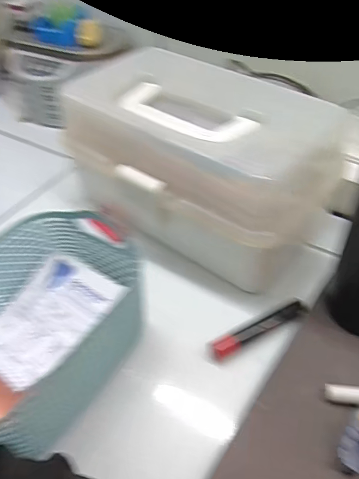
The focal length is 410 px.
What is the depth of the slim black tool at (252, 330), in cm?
34.4
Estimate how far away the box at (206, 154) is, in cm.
39.7
